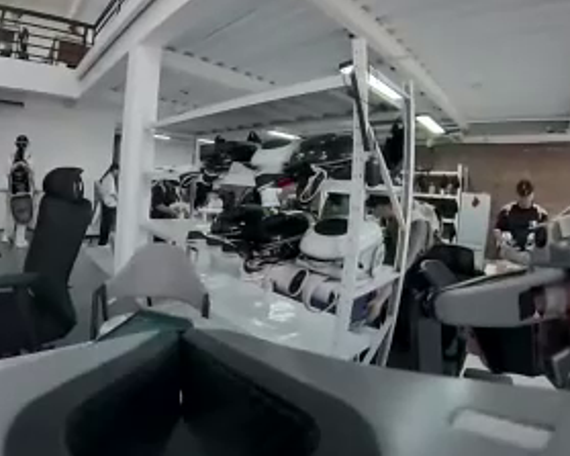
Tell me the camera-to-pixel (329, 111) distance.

I'd estimate 1.79 m.

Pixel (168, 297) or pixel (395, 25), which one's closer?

That would be pixel (168, 297).

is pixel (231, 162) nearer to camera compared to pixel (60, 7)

Yes.

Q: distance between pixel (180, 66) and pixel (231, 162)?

It's about 2.05 m.

